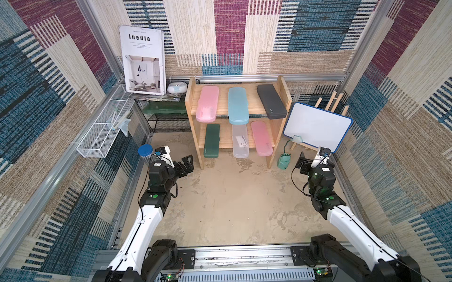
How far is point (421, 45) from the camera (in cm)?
60.2
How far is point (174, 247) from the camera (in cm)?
67.3
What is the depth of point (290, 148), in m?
1.113
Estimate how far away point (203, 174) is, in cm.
101.6
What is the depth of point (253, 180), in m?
1.005
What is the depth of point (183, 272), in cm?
72.2
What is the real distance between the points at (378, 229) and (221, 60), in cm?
108.2
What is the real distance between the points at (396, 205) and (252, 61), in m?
0.889
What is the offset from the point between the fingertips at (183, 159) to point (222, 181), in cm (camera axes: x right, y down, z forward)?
17.1, 13.6, 18.6
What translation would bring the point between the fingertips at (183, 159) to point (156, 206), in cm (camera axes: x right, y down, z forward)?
-1.6, 12.5, -26.4
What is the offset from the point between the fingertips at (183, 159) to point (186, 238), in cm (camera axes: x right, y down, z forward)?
1.2, 35.9, 0.2
